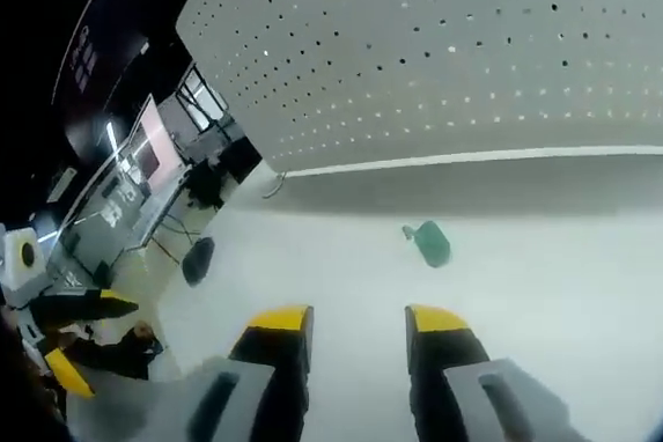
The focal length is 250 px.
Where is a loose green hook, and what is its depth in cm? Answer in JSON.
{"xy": [432, 243], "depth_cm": 19.2}
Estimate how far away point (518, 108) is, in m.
0.18
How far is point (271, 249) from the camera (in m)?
0.31
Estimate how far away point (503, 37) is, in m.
0.14
